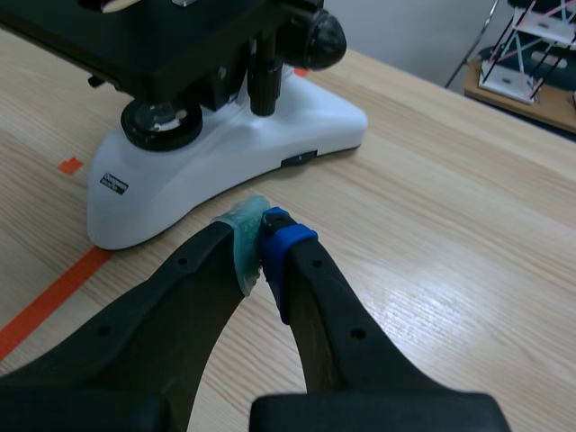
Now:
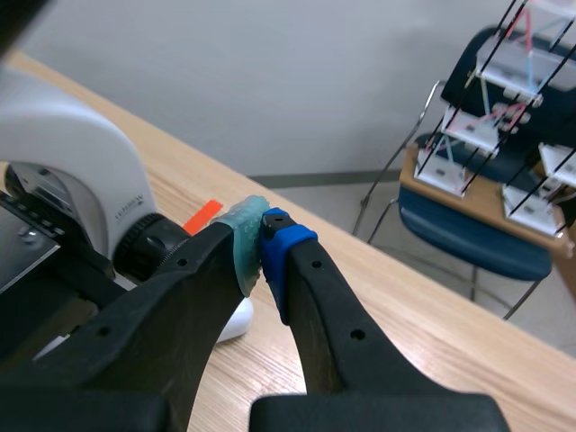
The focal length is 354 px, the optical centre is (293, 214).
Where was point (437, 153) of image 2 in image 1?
[502, 63]
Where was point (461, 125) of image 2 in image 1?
[532, 23]
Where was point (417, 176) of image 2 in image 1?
[482, 84]
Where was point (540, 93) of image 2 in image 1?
out of view
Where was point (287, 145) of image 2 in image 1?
hidden
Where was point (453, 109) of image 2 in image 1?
[522, 9]
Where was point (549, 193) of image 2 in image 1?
out of view
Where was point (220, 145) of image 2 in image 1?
hidden
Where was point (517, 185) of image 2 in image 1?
out of view
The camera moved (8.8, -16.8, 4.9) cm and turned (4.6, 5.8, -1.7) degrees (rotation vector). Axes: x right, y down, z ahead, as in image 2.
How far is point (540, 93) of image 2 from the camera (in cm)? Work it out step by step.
Match in image 1: out of view, so can't triangulate
Estimated depth ≈ 99.7 cm
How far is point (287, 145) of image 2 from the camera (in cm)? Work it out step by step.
Match in image 1: hidden, so can't triangulate
Estimated depth ≈ 139.8 cm
